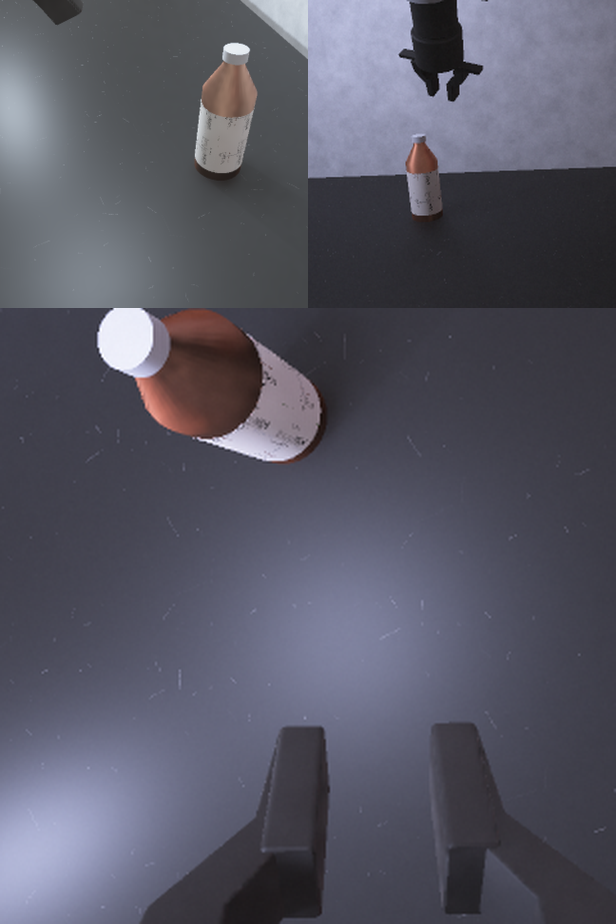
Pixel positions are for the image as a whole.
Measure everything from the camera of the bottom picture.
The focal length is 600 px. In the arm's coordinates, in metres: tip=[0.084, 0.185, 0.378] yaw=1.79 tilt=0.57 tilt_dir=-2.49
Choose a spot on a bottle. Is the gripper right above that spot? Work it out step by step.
Bottle: at (215, 382)
Where the gripper would land: (480, 619)
Offset right in the image: about -0.121 m
Offset up in the image: about 0.139 m
Image right, in the arm's axes = (cos(yaw), sin(yaw)) = (cos(1.79), sin(1.79)) = (-0.217, 0.976)
Image up, in the arm's axes = (-sin(yaw), cos(yaw)) = (-0.976, -0.217)
Move = offset right * image right + offset up * image up = -0.121 * (-0.217, 0.976) + 0.139 * (-0.976, -0.217) = (-0.109, -0.148) m
Target = tip + move = (0.084, 0.185) + (-0.109, -0.148) = (-0.025, 0.037) m
Length of the move = sqrt((-0.109)^2 + (-0.148)^2) = 0.184 m
Lined up (within 0.02 m)? 0.184 >= 0.02, so no
